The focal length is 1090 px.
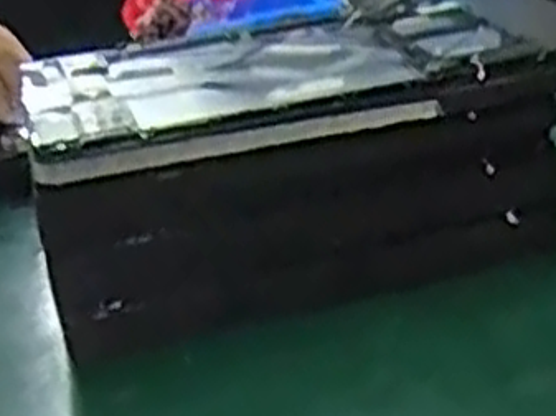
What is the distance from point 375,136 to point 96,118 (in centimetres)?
12.5

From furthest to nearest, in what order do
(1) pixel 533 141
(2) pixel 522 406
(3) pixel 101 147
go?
(1) pixel 533 141 > (3) pixel 101 147 > (2) pixel 522 406

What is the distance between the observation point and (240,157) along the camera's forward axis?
47.6cm

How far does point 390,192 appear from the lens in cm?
50.0

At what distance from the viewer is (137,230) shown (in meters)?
0.472

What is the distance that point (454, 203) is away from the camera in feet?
1.686

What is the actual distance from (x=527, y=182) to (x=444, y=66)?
7.1 centimetres

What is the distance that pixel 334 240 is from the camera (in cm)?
49.2

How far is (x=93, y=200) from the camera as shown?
1.537 feet

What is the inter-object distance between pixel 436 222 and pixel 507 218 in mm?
38

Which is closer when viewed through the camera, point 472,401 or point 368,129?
point 472,401

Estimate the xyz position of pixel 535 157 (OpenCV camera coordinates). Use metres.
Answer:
(0.124, -0.024, 0.522)

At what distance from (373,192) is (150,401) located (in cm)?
13.7

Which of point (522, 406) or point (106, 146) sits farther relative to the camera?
point (106, 146)

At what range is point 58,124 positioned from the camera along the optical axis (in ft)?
1.591

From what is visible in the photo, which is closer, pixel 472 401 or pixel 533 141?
pixel 472 401

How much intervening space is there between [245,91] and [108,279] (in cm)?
13.3

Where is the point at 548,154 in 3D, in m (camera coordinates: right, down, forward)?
(0.131, -0.026, 0.525)

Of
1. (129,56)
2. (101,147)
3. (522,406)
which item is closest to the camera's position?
(522,406)

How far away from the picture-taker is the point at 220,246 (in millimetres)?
480

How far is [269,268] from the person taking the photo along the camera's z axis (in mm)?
483

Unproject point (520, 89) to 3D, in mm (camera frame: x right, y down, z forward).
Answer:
(113, -55, 506)
